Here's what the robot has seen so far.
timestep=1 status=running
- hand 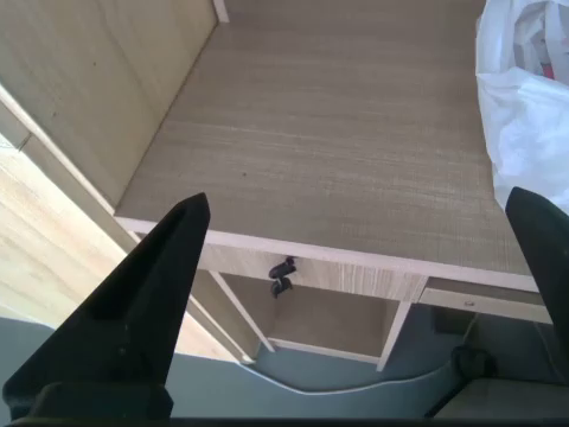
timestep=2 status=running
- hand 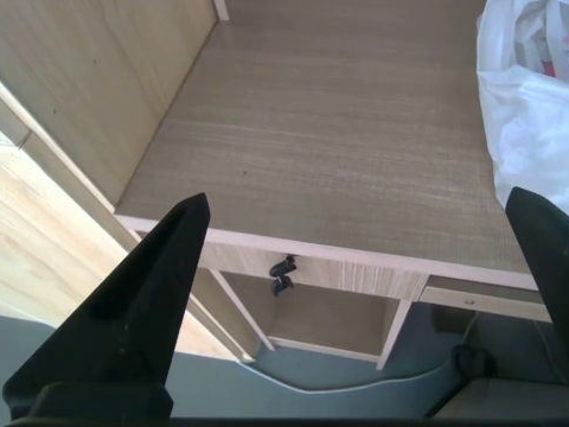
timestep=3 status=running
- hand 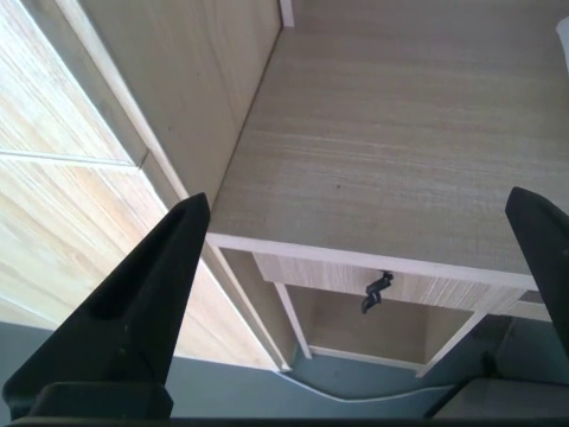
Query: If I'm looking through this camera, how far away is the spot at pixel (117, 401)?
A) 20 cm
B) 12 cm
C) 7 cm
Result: C) 7 cm
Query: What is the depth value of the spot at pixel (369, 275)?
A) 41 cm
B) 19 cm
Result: A) 41 cm
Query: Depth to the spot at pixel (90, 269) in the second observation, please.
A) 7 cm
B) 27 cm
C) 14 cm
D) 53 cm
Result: D) 53 cm
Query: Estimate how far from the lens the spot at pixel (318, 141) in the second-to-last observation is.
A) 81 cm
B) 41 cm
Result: B) 41 cm
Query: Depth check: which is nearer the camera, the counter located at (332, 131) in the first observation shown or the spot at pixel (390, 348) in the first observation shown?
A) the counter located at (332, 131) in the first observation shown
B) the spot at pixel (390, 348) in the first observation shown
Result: A) the counter located at (332, 131) in the first observation shown
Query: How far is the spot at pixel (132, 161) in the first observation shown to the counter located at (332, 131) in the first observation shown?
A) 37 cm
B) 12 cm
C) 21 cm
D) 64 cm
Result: C) 21 cm
